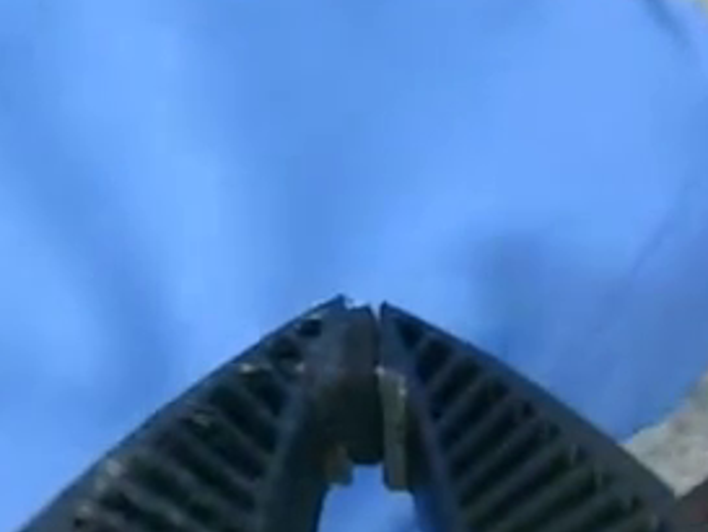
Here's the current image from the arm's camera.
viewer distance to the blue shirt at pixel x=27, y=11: 6.1 inches
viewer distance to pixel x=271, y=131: 6.4 inches
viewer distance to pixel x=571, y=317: 6.7 inches
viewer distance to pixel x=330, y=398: 4.8 inches
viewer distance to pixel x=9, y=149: 6.5 inches
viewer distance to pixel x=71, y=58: 6.2 inches
